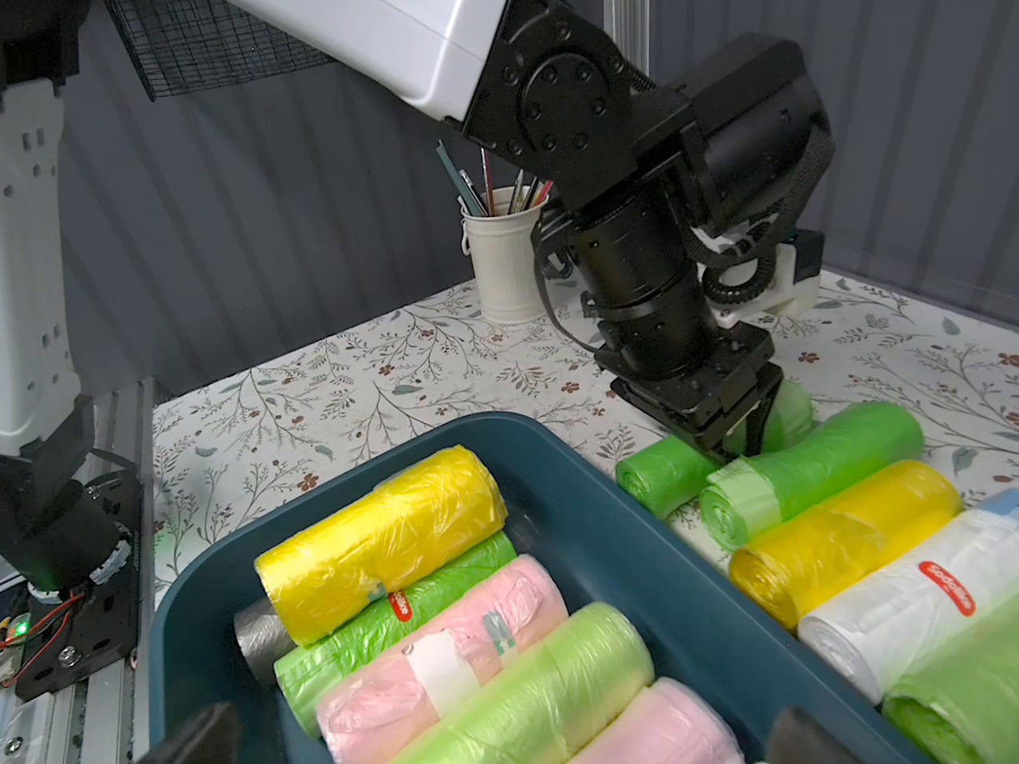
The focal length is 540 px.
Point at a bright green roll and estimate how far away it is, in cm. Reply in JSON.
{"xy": [766, 487], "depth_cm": 31.9}
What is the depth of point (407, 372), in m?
0.580
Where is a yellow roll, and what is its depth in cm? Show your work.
Position in the image: (437, 507)
Edges: (274, 607), (491, 477)
Apparent size = √((491 - 274)² + (607 - 477)²) = 253 px
Physical size ≈ 12.8 cm
Depth = focal length · physical size / apparent size = 540 · 12.8 / 253 = 27.3 cm
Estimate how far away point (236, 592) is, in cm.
32.0
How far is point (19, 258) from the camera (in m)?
0.274
